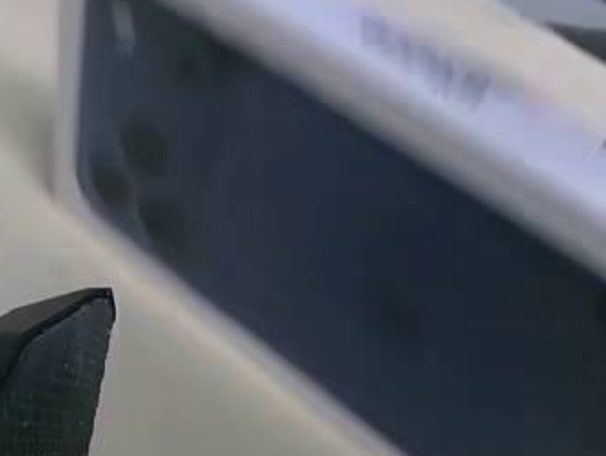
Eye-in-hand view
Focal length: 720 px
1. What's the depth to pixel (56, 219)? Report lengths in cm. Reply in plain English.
Pixel (56, 219) has a depth from the camera of 22.8cm.
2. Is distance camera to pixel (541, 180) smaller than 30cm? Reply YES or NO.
YES
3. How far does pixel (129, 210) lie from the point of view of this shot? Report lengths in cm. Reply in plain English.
Seen from the camera, pixel (129, 210) lies at a depth of 20.8cm.
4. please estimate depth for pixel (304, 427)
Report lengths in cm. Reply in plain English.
From the viewpoint of this photo, pixel (304, 427) is 19.2cm away.
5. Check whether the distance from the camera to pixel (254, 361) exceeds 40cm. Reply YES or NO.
NO
